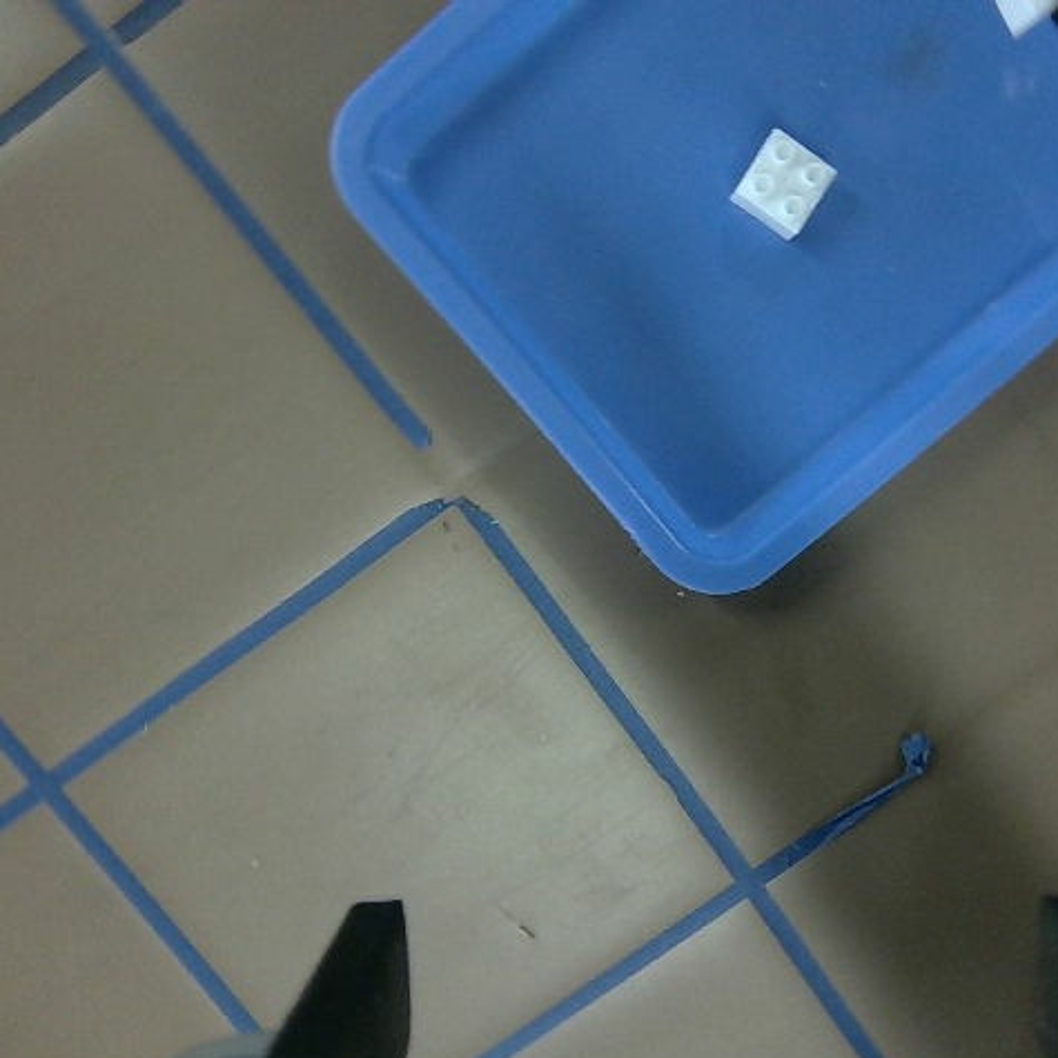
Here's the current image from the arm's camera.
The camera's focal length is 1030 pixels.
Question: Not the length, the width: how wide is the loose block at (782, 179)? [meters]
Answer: 0.034 m.

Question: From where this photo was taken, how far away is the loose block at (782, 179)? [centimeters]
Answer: 45.1 cm.

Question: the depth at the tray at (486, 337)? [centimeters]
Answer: 43.1 cm.

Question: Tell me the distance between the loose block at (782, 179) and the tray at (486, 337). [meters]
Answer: 0.147 m.

